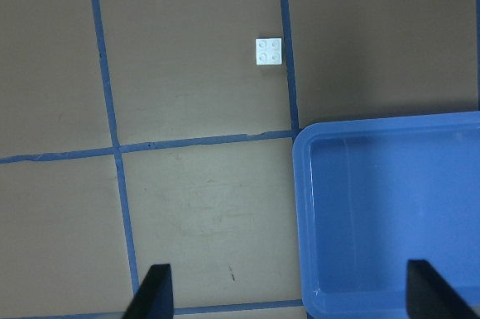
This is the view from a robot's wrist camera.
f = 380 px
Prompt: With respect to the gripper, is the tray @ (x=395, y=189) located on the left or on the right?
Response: right

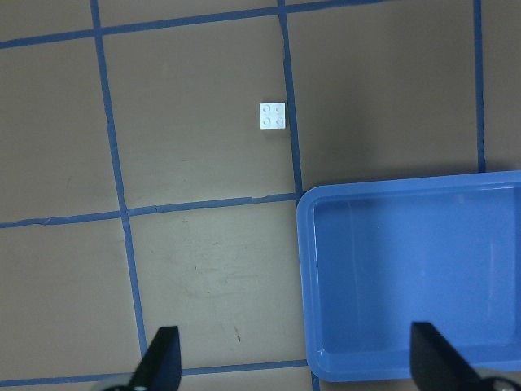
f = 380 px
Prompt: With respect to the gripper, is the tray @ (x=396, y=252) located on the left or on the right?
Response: right

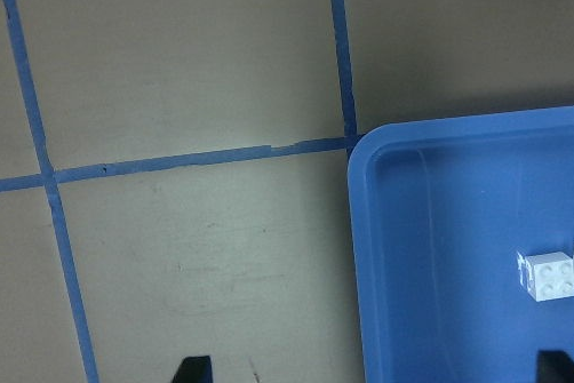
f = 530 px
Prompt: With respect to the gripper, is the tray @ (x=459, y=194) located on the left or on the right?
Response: right

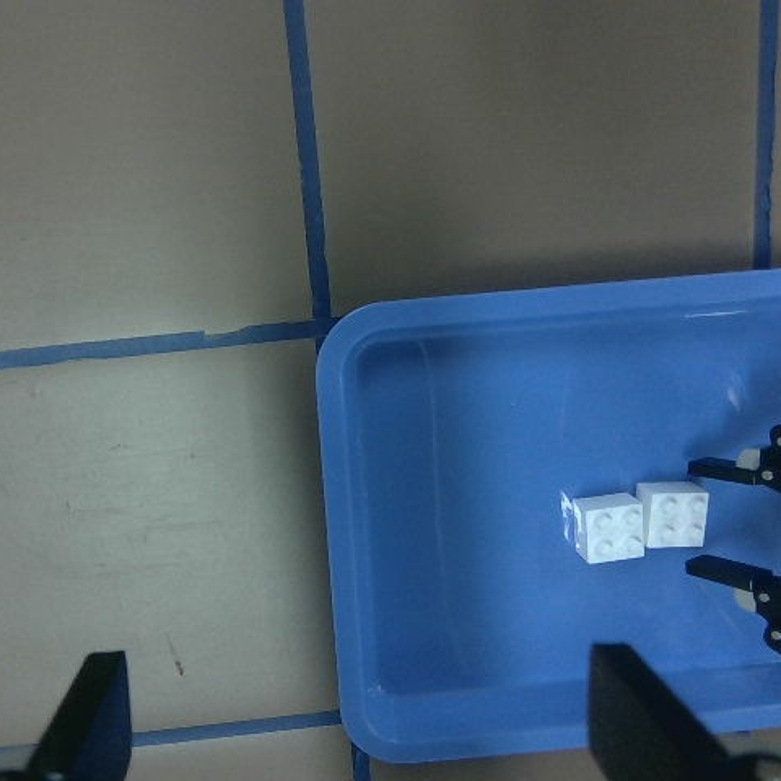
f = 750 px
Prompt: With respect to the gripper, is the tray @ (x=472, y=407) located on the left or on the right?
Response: right

